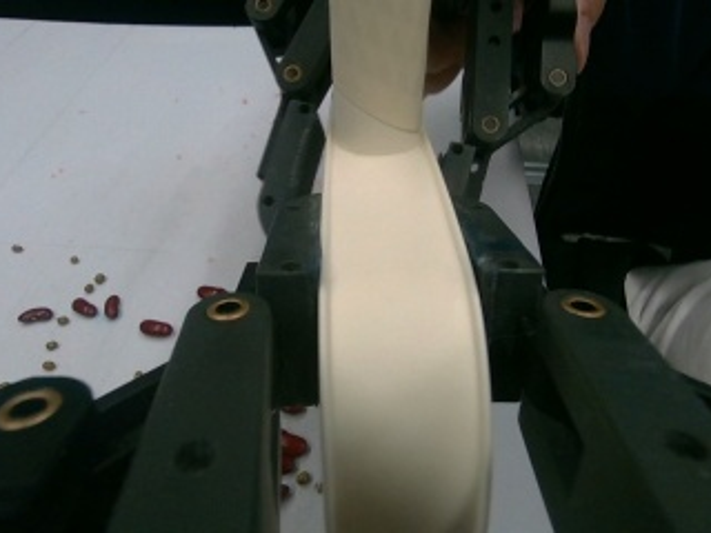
- Which has more distance from the camera: the point at (x=694, y=451) or the point at (x=12, y=118)?
(1) the point at (x=694, y=451)
(2) the point at (x=12, y=118)
- 2
- what's the real distance the point at (x=694, y=451) to the point at (x=98, y=434)
(1) 10.6 cm
(2) 4.9 cm
(3) 7.2 cm
- 3
- Which has the larger depth value, the point at (x=156, y=225) or the point at (x=98, y=434)?
(1) the point at (x=156, y=225)
(2) the point at (x=98, y=434)
- 1
- Estimate the real-world distance between the point at (x=361, y=94) and the point at (x=145, y=509).
(1) 4.8 cm
(2) 8.3 cm
(3) 2.8 cm
(4) 1.6 cm
- 2
- The point at (x=361, y=94) — depth?
(1) 1.3 cm
(2) 5.0 cm
(3) 10.0 cm
(4) 2.5 cm
- 3
- How far is the point at (x=145, y=509) from where the picture was taken?
(1) 4.5 cm
(2) 6.3 cm
- 1
- Taking depth into account, what's the distance between the point at (x=156, y=225) and the point at (x=356, y=292)?
(1) 17.5 cm
(2) 49.7 cm
(3) 24.8 cm
(4) 35.1 cm
- 3
- Where along the depth axis is the point at (x=356, y=292), counting from the camera?
(1) 7.8 cm
(2) 5.5 cm
- 1
